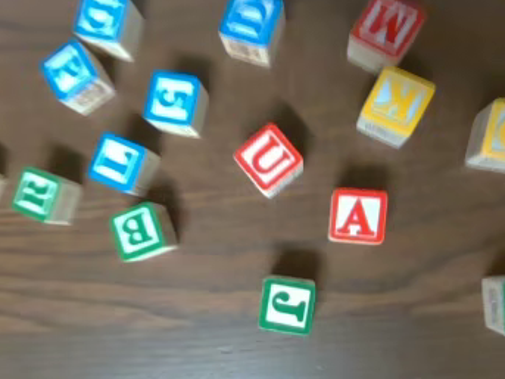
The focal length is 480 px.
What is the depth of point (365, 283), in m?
0.298
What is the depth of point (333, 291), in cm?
30.2
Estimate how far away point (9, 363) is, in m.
0.354
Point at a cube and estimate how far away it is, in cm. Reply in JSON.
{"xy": [289, 295], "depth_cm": 27.8}
